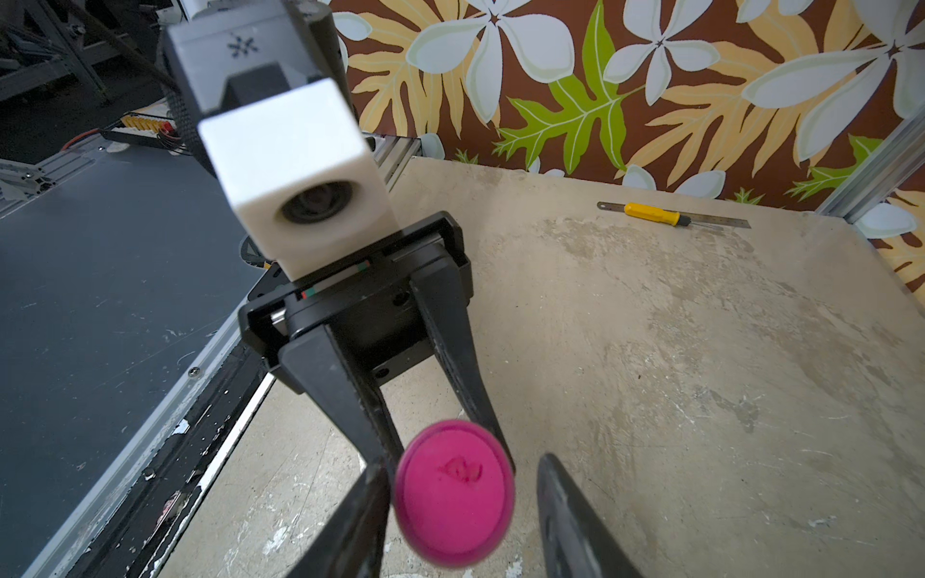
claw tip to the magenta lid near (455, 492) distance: 0.9 centimeters
